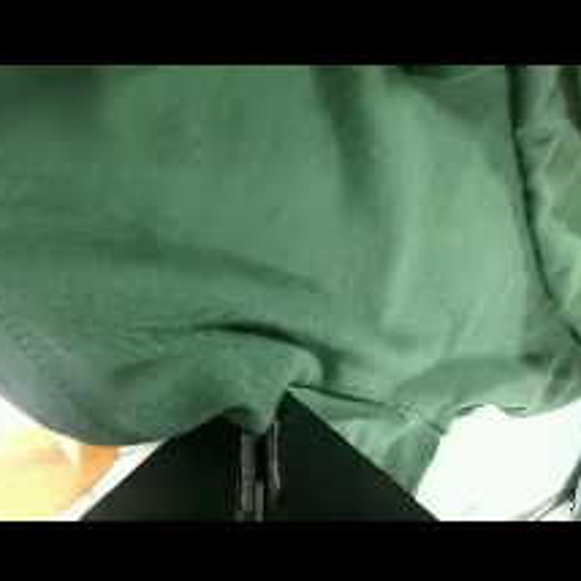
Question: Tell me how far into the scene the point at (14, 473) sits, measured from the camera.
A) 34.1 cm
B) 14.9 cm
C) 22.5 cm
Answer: B

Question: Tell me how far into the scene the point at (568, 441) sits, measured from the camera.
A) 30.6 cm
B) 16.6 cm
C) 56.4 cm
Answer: C

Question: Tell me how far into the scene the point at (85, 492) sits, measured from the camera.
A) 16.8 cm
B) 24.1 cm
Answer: A

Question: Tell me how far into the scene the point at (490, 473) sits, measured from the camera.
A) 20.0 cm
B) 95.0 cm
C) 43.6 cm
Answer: C

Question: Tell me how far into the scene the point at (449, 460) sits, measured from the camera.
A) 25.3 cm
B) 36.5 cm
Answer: B

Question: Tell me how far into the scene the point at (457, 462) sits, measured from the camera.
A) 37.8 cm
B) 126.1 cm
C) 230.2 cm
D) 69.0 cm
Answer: A

